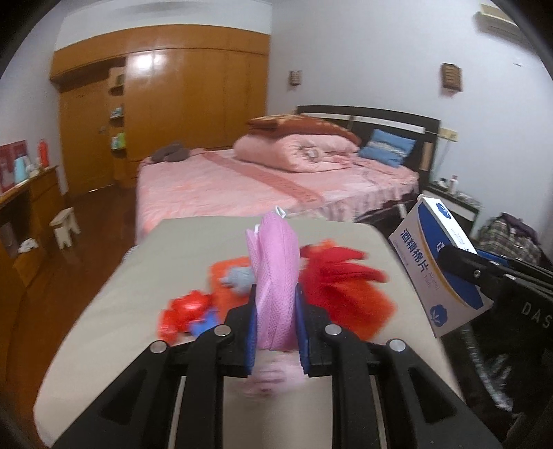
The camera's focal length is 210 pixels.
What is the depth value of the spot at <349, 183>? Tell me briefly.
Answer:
Approximately 109.6 centimeters.
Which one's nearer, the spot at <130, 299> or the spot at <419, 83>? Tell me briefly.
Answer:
That would be the spot at <130, 299>.
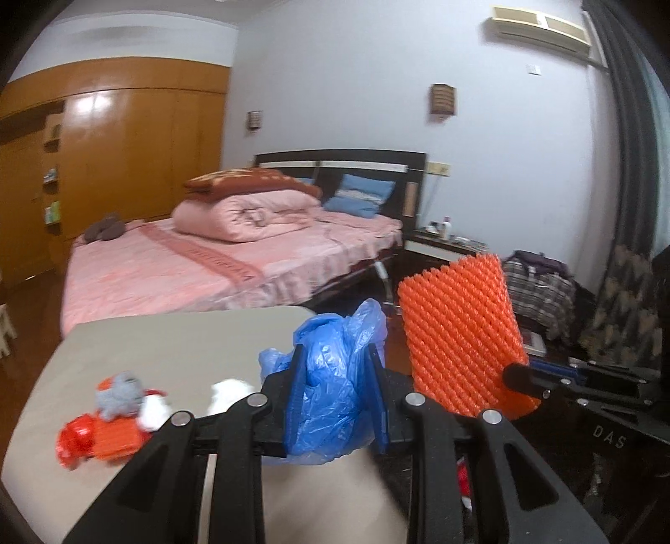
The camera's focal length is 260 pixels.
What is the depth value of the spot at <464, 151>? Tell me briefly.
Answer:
Approximately 144.7 centimeters.
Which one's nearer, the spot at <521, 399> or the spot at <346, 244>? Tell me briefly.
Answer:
That would be the spot at <521, 399>.
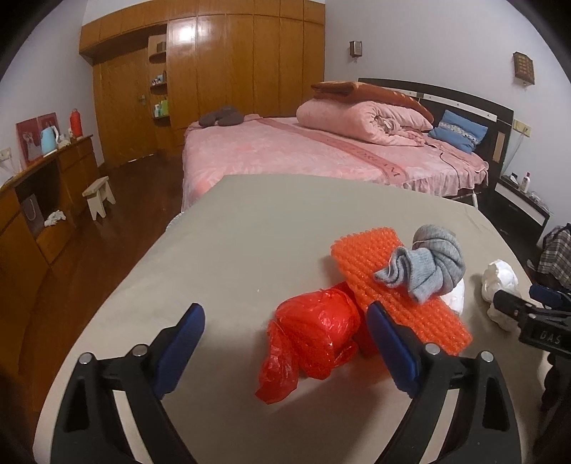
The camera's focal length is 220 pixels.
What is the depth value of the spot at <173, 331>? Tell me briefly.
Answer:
Approximately 8.1 centimeters.
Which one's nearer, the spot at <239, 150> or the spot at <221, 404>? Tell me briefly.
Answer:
That would be the spot at <221, 404>.
